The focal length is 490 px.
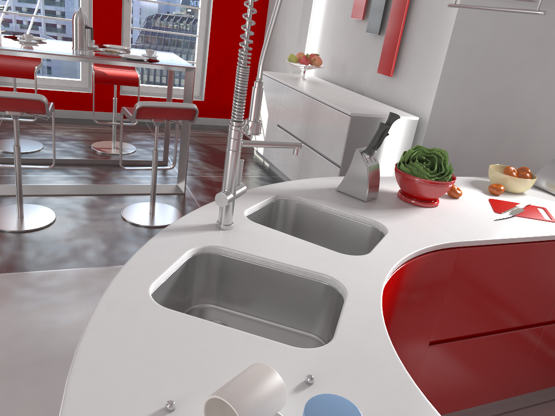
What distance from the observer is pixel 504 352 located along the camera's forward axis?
1940 millimetres

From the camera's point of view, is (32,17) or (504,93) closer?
(504,93)

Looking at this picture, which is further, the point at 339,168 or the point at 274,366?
the point at 339,168

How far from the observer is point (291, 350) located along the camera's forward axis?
94 centimetres

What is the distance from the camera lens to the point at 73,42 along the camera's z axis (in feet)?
11.6

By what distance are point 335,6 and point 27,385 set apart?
4338 mm

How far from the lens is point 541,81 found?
2628 mm

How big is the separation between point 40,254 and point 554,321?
2.61m

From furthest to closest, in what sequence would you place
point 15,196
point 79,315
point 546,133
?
1. point 15,196
2. point 546,133
3. point 79,315

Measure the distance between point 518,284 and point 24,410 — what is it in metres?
1.86

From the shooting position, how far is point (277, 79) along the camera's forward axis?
4.60 metres

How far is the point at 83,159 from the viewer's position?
4.22 m

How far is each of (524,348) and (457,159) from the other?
4.94ft

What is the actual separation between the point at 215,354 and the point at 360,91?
3997 mm

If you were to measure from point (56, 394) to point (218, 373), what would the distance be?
4.39ft

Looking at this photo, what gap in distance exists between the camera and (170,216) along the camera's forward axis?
3485mm

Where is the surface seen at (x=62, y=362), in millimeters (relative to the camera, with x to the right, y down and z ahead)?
(-894, 643, 2038)

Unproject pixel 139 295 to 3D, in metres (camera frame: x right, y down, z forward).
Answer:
(-0.29, 0.19, 1.04)

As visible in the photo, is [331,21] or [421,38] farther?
[331,21]

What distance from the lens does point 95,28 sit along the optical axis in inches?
208

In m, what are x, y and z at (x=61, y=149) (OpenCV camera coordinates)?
(-2.00, -0.54, 4.52)

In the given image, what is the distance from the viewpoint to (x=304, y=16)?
16.9 ft

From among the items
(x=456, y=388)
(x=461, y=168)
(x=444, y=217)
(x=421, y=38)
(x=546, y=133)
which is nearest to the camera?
(x=444, y=217)
